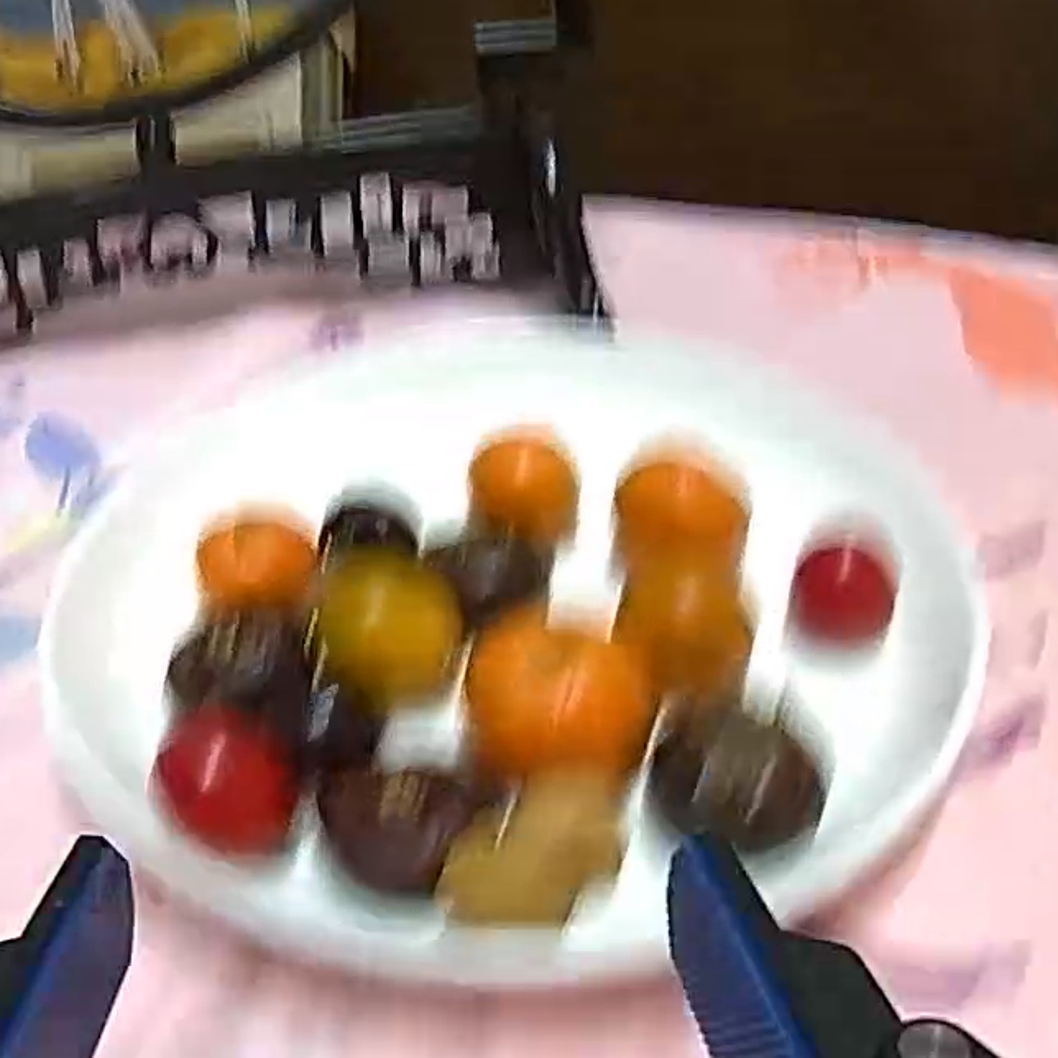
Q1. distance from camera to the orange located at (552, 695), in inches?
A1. 9 inches

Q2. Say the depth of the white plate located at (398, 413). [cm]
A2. 36 centimeters

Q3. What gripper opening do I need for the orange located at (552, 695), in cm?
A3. 4 centimeters

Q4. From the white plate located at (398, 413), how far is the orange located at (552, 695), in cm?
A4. 17 centimeters

